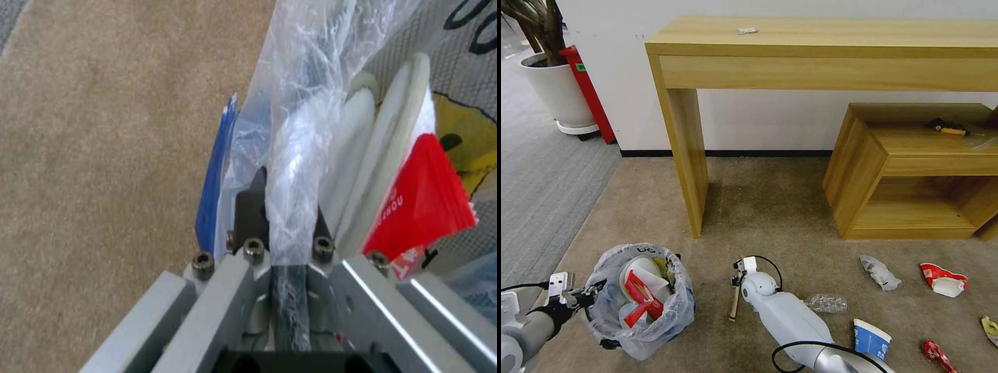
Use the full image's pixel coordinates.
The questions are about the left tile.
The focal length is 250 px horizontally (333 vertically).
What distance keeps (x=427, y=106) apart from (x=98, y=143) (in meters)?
0.436

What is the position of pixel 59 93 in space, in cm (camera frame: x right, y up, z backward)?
(-31.9, 12.1, -42.0)

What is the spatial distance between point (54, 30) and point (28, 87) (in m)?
0.101

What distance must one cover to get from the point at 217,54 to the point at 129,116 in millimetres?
194

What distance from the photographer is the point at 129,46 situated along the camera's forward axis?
47.4 cm

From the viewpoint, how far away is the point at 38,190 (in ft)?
1.212

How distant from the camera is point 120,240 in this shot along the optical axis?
37.0 cm

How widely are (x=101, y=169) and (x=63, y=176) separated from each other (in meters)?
0.053

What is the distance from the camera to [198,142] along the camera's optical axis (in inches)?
17.37

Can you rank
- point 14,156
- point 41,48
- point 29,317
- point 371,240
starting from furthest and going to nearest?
1. point 41,48
2. point 14,156
3. point 29,317
4. point 371,240

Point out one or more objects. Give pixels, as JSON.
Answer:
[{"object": "crinkled bag", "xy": [300, 150]}, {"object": "blue bin wall", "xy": [215, 176]}]

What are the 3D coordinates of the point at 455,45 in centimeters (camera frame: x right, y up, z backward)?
(12.8, 6.7, -15.7)

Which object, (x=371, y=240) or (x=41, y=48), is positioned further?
(x=41, y=48)

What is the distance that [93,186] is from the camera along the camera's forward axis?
1.265 feet

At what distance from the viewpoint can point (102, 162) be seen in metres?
0.399

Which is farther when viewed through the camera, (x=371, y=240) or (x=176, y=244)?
(x=176, y=244)

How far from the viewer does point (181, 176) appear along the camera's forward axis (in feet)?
1.371

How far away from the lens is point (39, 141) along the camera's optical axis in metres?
0.391
